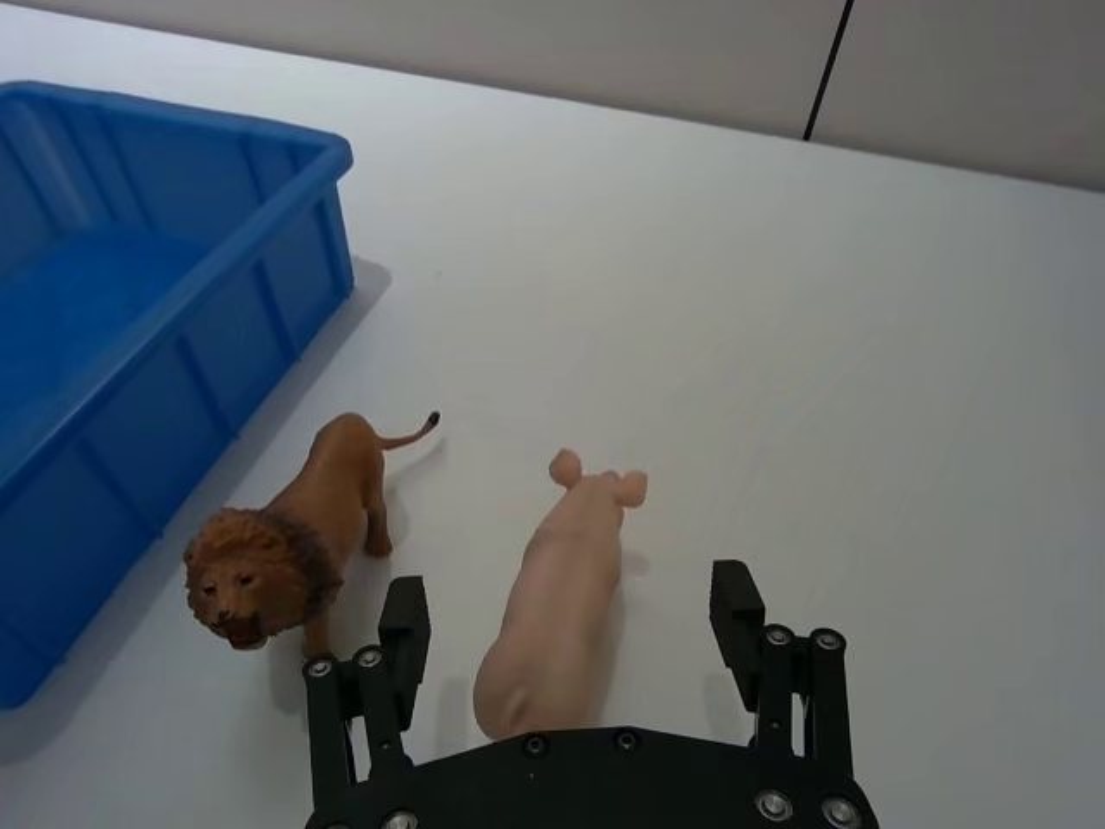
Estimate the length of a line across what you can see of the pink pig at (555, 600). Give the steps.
Physical size ~ 3.0 cm
Edges: (511, 589), (611, 616)
Apparent size = sqrt((611 - 511)**2 + (616 - 589)**2) = 104 px
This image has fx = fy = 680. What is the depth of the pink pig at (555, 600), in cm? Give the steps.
Distance = focal length * physical size / apparent size = 680 * 3.0 / 104 = 19.6 cm
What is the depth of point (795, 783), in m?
0.10
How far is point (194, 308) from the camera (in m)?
0.22
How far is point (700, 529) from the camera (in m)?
0.25
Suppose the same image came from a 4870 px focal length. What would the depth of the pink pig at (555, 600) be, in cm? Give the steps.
Distance = focal length * physical size / apparent size = 4870 * 3.0 / 104 = 140.5 cm
